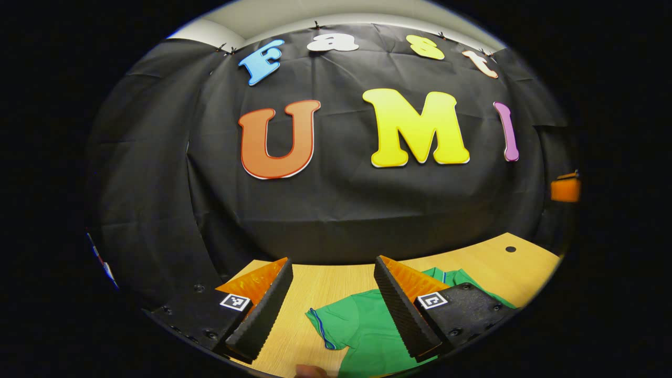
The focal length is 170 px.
How far from the camera would you say point (334, 231) is? approximately 48.6 cm
From the camera's point of view, is point (201, 189) more than 20 cm away? True or false? true
Point (468, 169) — depth? approximately 40.7 cm
What is the Euclidean distance between point (250, 204) and point (468, 169)? approximately 72.8 cm
